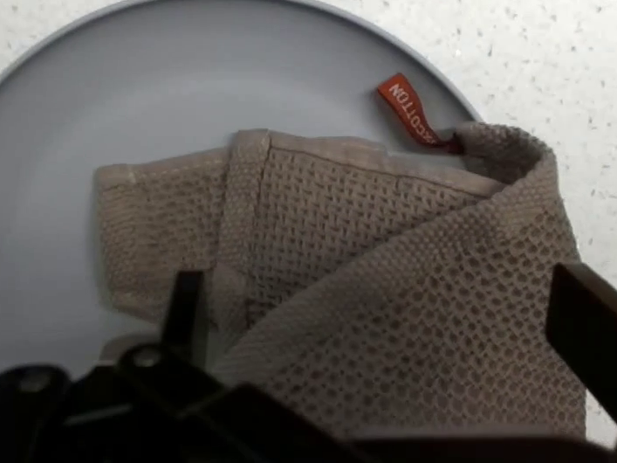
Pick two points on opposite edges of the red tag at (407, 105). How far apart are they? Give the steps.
Real span ≈ 3.6 cm
Edges: (386, 80), (444, 149)
Span in the image = √((444 − 386)² + (149 − 80)²) = 90 px
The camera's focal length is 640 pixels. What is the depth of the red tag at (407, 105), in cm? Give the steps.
Distance = focal length × real span / span in the image = 640 × 3.6 / 90 = 25.6 cm
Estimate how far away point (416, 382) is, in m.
0.219
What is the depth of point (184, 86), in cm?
26.7
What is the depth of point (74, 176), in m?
0.275
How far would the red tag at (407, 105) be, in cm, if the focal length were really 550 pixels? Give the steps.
Distance = focal length × real span / span in the image = 550 × 3.6 / 90 = 22.0 cm
